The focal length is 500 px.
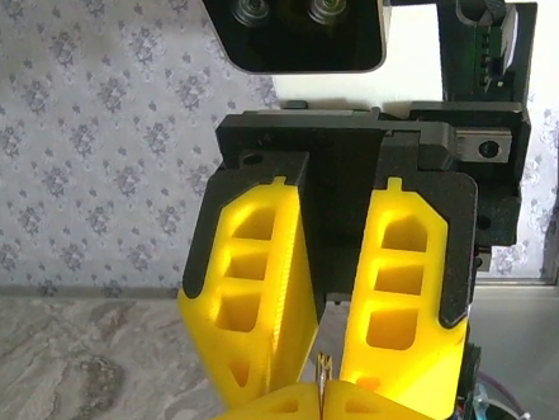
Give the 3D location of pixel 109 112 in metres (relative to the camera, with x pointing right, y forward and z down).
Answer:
(-0.247, 0.748, -0.142)

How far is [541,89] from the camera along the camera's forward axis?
64.8 cm

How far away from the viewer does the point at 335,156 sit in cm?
14.6

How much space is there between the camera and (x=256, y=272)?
12.7cm

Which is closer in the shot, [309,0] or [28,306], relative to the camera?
[309,0]

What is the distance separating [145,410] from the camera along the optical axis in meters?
0.536

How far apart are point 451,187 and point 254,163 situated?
0.057 m

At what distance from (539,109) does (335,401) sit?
2.272 feet

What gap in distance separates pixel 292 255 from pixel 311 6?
0.058 m

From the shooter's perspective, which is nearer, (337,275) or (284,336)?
(284,336)

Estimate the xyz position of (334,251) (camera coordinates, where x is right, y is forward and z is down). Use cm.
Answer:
(1.9, 16.8, 1.4)

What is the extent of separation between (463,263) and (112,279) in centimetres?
81.4

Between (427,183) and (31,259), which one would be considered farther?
(31,259)

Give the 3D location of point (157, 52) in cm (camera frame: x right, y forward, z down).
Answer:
(-16.8, 70.8, -21.8)

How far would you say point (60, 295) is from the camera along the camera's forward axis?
874 millimetres

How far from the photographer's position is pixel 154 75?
720mm

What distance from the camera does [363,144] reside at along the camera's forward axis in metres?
0.141

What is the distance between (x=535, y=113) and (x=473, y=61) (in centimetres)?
49.0

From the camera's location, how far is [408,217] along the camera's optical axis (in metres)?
0.120

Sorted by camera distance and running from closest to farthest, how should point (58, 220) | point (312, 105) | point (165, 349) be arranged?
1. point (312, 105)
2. point (165, 349)
3. point (58, 220)

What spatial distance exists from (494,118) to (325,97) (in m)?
0.053

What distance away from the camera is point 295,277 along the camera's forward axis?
12.9 centimetres

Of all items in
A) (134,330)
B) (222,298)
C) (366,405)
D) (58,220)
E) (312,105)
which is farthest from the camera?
(58,220)
